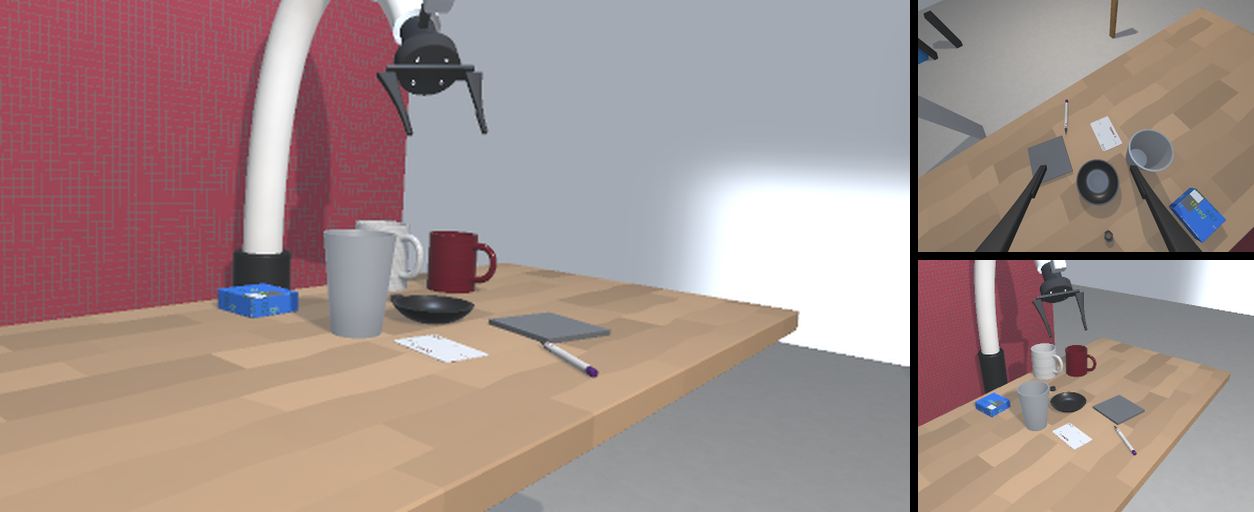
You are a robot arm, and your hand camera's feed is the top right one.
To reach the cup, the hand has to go right.
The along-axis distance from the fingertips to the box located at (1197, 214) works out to 3 inches.
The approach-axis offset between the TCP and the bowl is 5 inches.
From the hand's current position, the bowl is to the right.
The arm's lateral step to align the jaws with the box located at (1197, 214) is 8 inches right.
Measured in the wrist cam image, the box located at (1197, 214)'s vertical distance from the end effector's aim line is 6 inches down.
